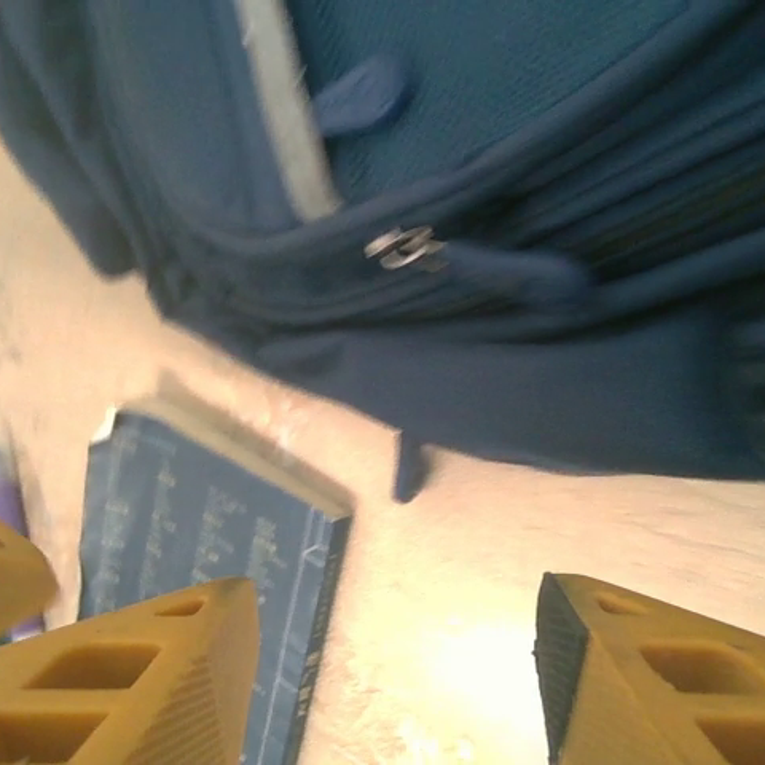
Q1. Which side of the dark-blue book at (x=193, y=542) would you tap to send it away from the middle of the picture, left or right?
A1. right

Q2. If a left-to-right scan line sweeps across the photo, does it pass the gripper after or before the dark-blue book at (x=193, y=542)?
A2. after

